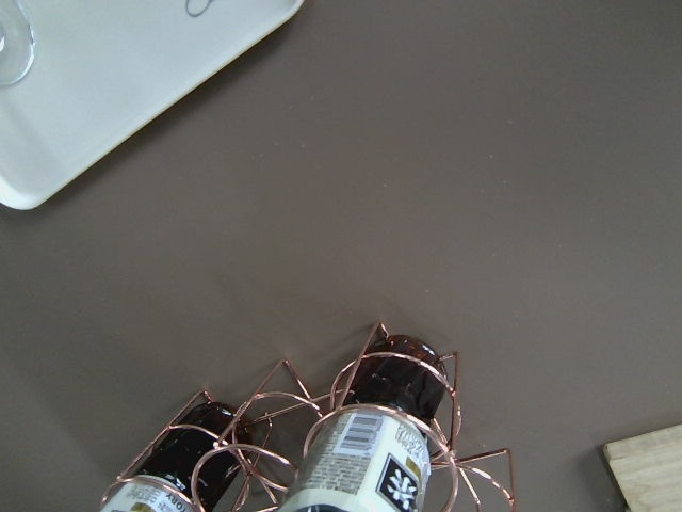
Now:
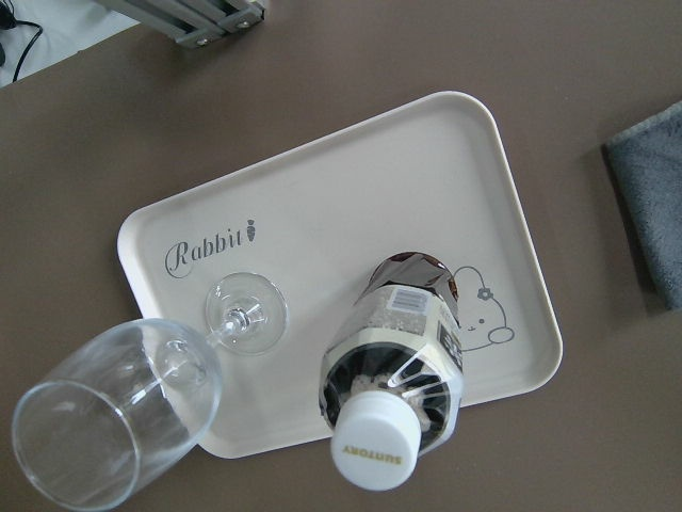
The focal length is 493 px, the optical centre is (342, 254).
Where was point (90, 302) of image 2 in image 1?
out of view
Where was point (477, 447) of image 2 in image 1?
[270, 119]
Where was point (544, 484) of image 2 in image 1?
[350, 144]
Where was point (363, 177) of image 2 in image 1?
out of view
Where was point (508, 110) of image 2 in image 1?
out of view
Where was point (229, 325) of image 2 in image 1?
out of view
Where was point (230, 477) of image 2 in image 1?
[52, 234]
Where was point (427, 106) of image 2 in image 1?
out of view
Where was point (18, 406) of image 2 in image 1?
out of view
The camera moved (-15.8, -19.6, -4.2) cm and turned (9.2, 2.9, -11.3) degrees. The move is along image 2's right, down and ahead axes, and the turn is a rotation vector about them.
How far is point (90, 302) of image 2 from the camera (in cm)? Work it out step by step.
In image 1: out of view, so can't triangulate
Depth by eye ≈ 42.8 cm
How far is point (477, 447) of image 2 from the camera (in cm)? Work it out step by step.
In image 1: (270, 119)
Lens distortion: small
With the camera's turn undone = (270, 119) rotated by (-9.2, -2.9, 11.3) degrees = (267, 187)
Shift in y = 187 - 447 = -260 px
Pixels from centre = 187 - 254 = -67 px
Depth = (focal length × move down - pixels from centre × move ahead) / shift = (493 × (-19.6) - (-67) × (-4.2)) / (-260) = (-9662.8 - 281.4) / (-260) = -9944.2 / (-260) = 38.2 cm
